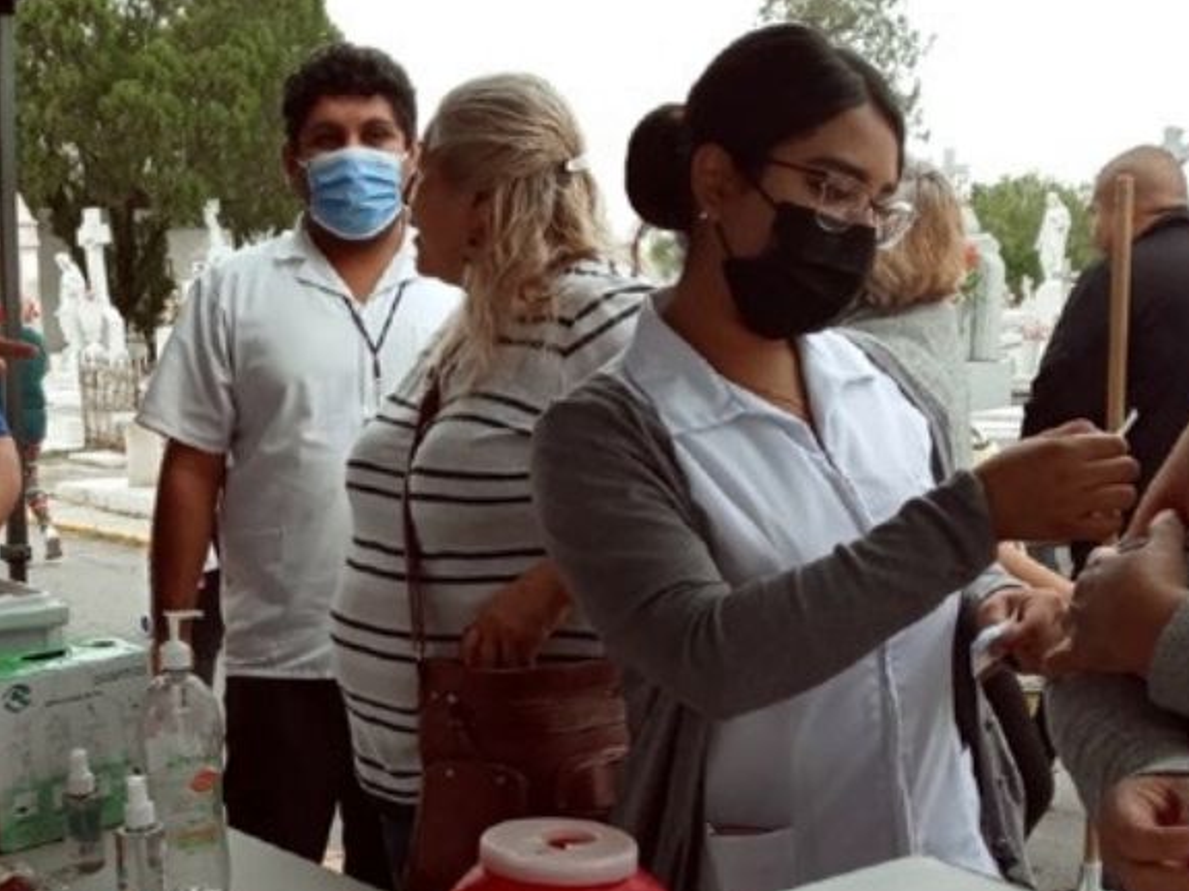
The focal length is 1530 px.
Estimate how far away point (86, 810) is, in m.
1.874
